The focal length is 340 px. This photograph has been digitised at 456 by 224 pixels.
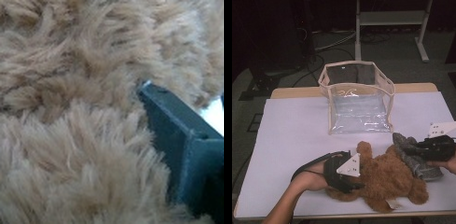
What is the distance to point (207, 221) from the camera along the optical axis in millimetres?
81

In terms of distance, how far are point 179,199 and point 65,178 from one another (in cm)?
2.6

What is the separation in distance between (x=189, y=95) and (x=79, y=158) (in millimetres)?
45

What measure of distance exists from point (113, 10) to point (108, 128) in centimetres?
3.4

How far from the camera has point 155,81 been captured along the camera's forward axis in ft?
0.34

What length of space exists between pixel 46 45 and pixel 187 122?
40mm

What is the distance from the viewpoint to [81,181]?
0.09 meters

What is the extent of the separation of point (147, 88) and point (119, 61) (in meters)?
0.01

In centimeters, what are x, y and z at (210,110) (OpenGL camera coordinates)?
(4.8, 0.1, -18.5)

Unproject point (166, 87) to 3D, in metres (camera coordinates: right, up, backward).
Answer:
(0.015, 0.007, -0.105)

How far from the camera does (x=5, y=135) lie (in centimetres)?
8.6

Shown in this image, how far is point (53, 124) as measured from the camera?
0.291 feet

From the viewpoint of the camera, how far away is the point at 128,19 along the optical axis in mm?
98

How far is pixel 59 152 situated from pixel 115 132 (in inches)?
0.62

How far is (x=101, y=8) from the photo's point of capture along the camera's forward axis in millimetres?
94

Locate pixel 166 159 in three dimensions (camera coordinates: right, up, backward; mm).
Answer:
(12, -11, -86)

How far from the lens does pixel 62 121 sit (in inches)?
3.50

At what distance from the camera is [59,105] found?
0.298 feet
